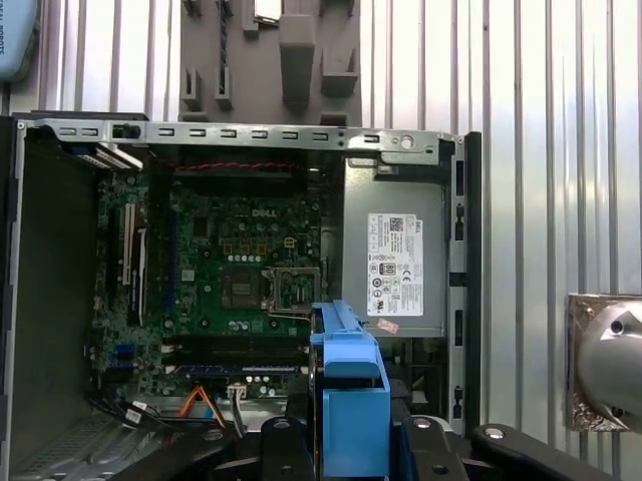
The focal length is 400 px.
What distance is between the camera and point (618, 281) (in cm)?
47.9

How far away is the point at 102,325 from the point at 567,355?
0.533m

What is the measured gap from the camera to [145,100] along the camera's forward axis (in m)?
0.457

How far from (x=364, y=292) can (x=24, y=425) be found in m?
0.276

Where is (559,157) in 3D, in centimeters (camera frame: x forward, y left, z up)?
(48.1, -29.4, 10.6)

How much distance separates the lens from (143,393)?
0.423 m

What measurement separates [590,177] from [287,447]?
52.9cm

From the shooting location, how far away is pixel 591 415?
0.463 meters

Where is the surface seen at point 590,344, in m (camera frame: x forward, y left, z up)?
(0.451, -0.311, -0.114)

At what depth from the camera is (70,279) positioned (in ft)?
1.214

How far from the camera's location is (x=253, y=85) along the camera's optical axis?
1.493ft

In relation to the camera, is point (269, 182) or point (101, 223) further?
point (101, 223)

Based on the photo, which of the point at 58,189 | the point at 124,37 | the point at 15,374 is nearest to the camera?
the point at 15,374

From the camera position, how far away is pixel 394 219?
30.4 centimetres

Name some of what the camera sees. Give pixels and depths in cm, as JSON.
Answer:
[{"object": "blue side rails", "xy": [350, 402], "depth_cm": 12.2}]

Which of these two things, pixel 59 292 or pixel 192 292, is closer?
pixel 59 292

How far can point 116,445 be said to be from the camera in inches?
13.84

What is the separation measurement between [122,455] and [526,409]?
1.419 ft
